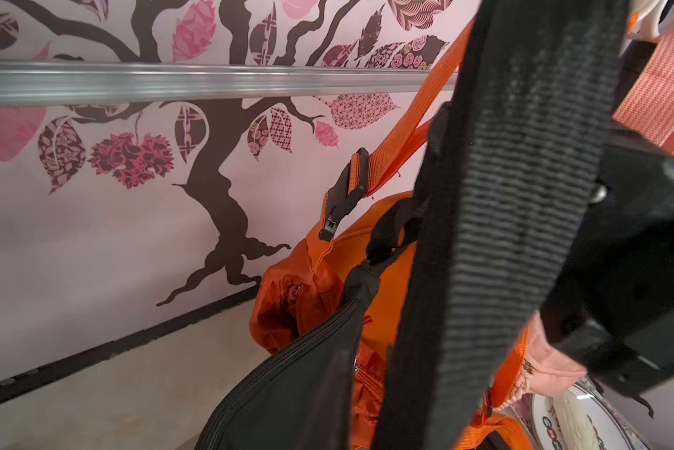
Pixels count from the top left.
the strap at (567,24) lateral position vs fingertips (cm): right: 3.4
